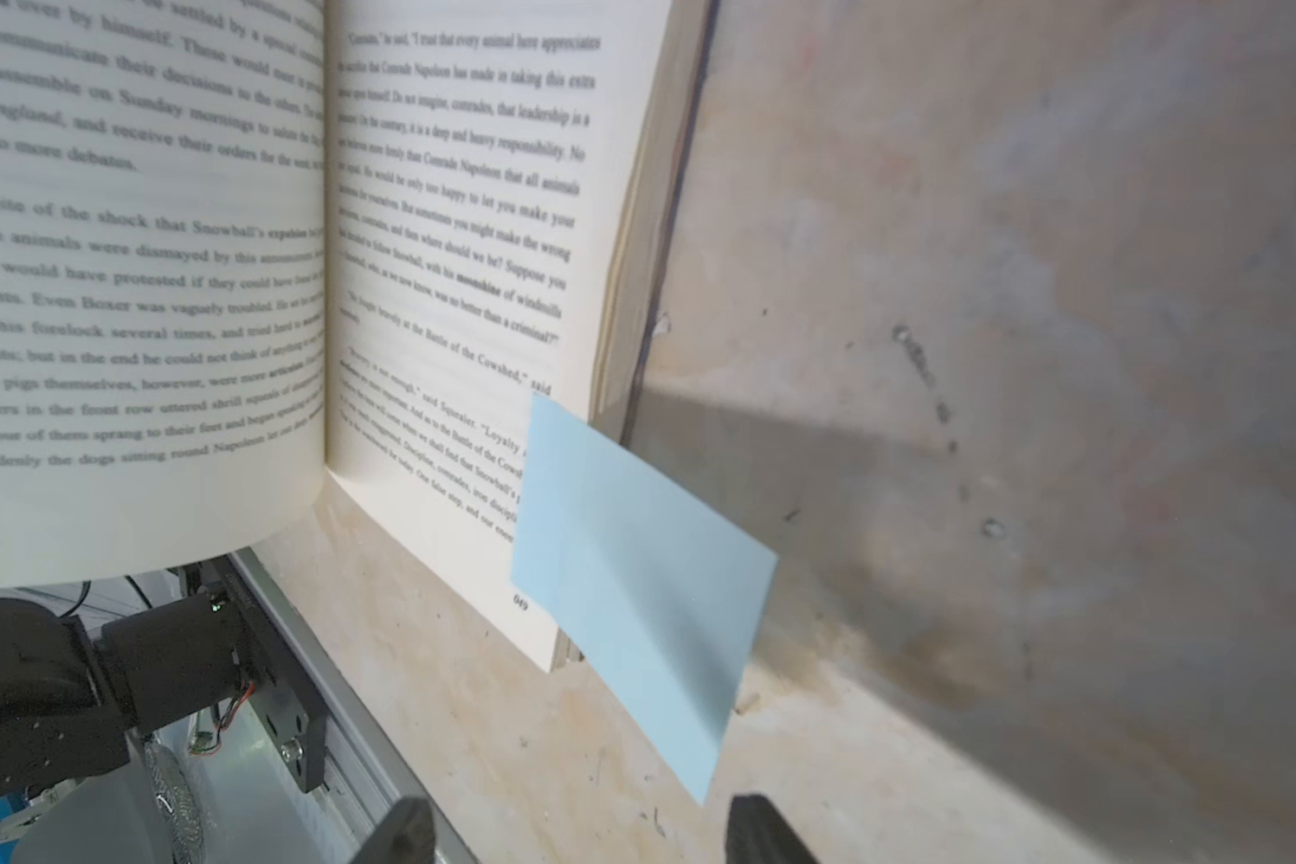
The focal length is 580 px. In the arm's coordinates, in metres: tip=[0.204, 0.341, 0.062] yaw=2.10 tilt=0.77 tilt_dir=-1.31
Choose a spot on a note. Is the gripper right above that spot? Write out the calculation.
Note: pixel (641, 578)
Going straight down, the gripper lands at: (670, 721)
Gap right in the picture ≈ -0.012 m
Gap up in the picture ≈ 0.023 m
Picture right, in the arm's axes = (cos(yaw), sin(yaw)) = (cos(2.10), sin(2.10)) = (-0.505, 0.863)
Picture up, in the arm's axes = (-sin(yaw), cos(yaw)) = (-0.863, -0.505)
Move = gap right * picture right + gap up * picture up = -0.012 * (-0.505, 0.863) + 0.023 * (-0.863, -0.505) = (-0.014, -0.022) m
Goal = tip + move = (0.204, 0.341) + (-0.014, -0.022) = (0.190, 0.319) m
Distance to move = sqrt((-0.014)^2 + (-0.022)^2) = 0.026 m
Lined up (within 0.02 m)? 0.026 >= 0.02, so no
